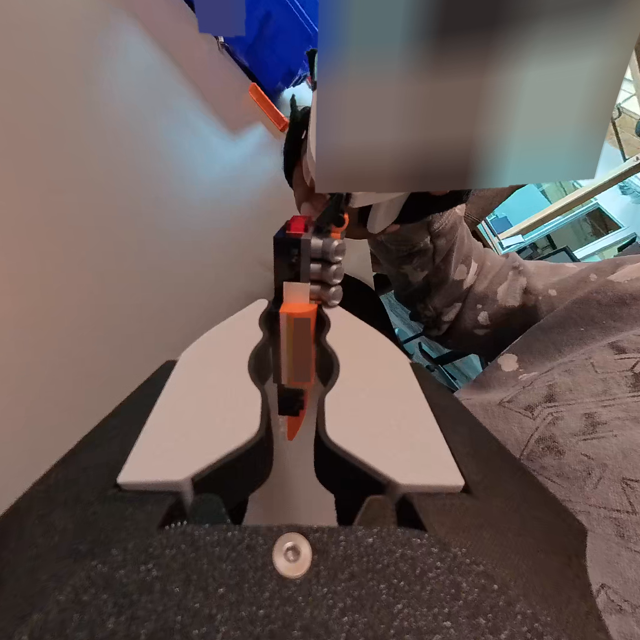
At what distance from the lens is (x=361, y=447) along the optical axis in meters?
0.070

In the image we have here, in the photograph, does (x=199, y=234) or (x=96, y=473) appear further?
(x=199, y=234)

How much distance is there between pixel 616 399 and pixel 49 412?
0.346 metres

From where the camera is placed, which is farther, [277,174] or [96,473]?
[277,174]

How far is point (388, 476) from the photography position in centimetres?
6.5

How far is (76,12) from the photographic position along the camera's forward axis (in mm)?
271

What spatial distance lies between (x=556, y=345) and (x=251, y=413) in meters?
0.331

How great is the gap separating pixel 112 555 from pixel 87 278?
16.7 centimetres

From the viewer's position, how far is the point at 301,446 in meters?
0.230

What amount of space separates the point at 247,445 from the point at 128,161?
0.253m

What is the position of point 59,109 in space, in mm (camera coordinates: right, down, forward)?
(-173, -139, 209)

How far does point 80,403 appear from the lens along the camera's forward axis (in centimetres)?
14.0

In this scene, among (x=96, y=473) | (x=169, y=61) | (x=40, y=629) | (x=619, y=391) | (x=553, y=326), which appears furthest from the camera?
(x=169, y=61)

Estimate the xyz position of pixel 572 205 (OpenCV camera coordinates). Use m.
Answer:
(3.709, -1.684, 5.199)

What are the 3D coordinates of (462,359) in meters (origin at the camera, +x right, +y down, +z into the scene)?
(1.371, 0.396, 3.297)

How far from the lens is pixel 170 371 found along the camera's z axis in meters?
0.086

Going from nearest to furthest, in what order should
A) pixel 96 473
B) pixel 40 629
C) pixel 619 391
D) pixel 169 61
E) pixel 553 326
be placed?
pixel 40 629
pixel 96 473
pixel 619 391
pixel 553 326
pixel 169 61

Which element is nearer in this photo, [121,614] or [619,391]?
[121,614]

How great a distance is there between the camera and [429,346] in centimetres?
286.0

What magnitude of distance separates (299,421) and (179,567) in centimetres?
10.4

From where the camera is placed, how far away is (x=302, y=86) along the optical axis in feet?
2.440

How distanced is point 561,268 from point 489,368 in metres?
0.145

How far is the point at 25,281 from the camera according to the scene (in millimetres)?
146
